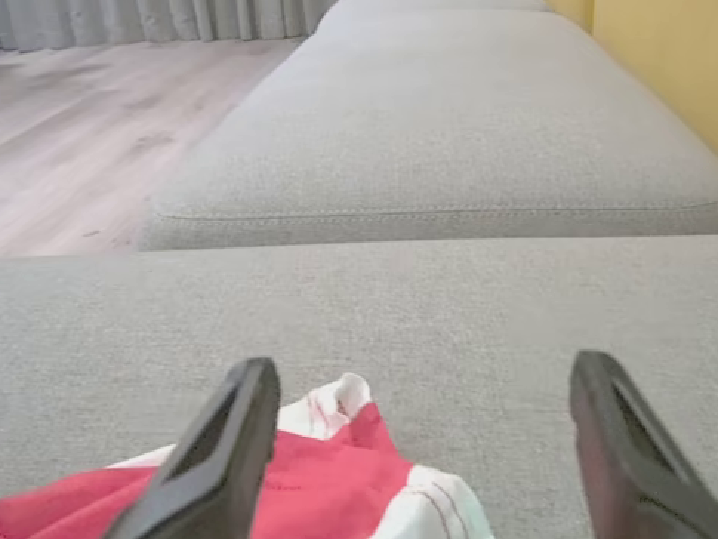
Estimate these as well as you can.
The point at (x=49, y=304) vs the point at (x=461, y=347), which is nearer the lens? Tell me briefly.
That's the point at (x=461, y=347).
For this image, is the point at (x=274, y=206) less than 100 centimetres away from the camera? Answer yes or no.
yes
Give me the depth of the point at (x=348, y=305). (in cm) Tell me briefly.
Somewhere near 36.5 centimetres.
